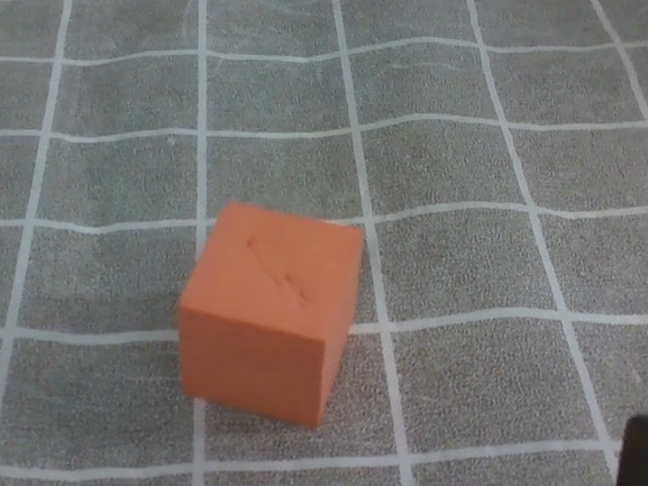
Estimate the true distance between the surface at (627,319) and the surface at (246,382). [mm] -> 104
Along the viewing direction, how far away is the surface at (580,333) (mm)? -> 263
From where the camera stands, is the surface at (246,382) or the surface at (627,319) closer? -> surface at (246,382)
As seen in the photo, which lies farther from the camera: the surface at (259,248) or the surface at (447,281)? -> surface at (447,281)
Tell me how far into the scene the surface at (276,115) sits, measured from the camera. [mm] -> 318
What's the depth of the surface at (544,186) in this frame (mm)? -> 302
